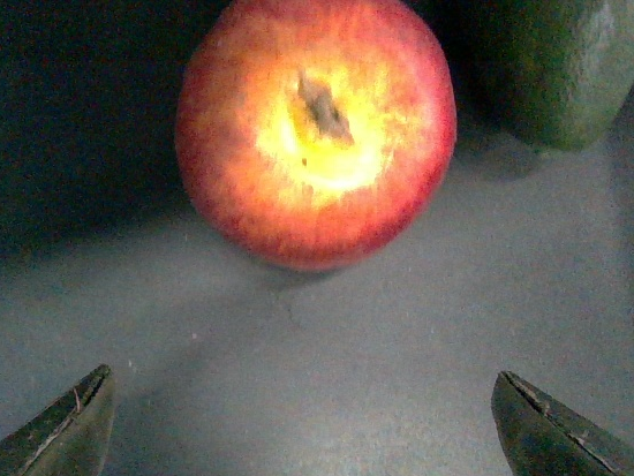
Give the horizontal offset in the image from the fingertips to the fruit @ [553, 60]. (Unit: inches) A rough figure will do.
Answer:
3 in to the right.
How far does the apple @ [317, 115] lie from the point of view of this shot (inches)? A rough figure will do.
Answer:
4 in.
To point the jaws dead-on at the apple @ [317, 115], how much should they move horizontally and vertically in the gripper frame (inches)? A rough figure will do.
Answer:
0 in to the right, then 2 in up.
how far in front of the tool tip is the fruit @ [553, 60], along the approach
(Unit: inches) A rough figure will do.
Answer:
3 in.
